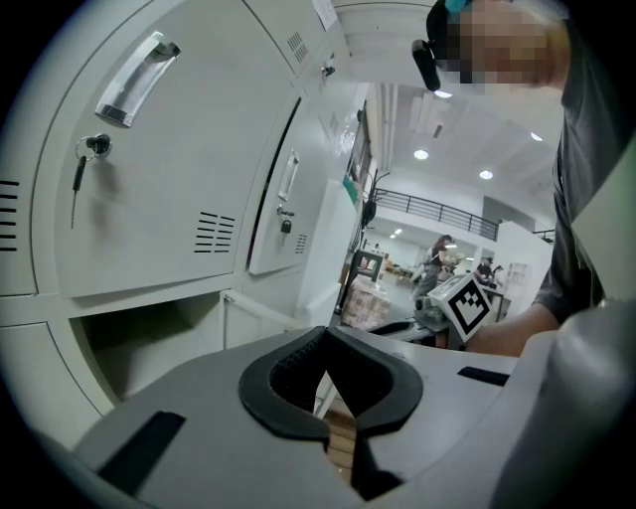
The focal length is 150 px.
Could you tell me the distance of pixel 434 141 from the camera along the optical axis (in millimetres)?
3293

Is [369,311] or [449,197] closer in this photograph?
[369,311]

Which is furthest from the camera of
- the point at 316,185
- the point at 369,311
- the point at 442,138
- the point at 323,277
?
the point at 442,138

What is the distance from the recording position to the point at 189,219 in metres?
0.157

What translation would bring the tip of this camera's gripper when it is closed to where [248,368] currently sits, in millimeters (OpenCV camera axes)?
(-43, 1, -52)

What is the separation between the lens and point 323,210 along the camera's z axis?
1.833 feet

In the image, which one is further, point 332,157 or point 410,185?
point 410,185

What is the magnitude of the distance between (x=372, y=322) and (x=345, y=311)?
28.7 cm

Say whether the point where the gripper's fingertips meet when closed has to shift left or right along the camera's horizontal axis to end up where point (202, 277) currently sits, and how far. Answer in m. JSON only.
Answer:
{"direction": "left", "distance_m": 0.198}

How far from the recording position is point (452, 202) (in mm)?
4531

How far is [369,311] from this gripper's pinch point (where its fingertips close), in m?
1.381

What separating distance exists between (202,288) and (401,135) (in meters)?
5.818

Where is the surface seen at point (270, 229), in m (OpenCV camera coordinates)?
(-0.108, -0.054, 0.303)

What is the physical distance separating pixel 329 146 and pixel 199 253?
50.8 cm

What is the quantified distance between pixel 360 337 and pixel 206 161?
0.854ft

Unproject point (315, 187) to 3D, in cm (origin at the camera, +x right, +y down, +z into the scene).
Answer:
(-2.2, -21.7, 45.8)

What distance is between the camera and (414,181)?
5.019m

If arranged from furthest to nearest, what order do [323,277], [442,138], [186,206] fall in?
[442,138]
[323,277]
[186,206]

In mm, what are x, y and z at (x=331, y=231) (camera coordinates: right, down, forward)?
(38, -99, 617)

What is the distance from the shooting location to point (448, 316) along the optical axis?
144 mm

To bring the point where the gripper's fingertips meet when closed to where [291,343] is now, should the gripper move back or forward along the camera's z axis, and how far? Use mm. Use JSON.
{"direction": "back", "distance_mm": 26}

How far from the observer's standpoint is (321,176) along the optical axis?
0.475 meters

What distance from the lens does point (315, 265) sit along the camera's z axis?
585mm

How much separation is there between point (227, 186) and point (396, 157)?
21.236 feet

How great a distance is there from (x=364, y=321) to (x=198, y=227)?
1483mm

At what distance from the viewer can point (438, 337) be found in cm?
14.8

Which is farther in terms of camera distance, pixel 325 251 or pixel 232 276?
pixel 325 251
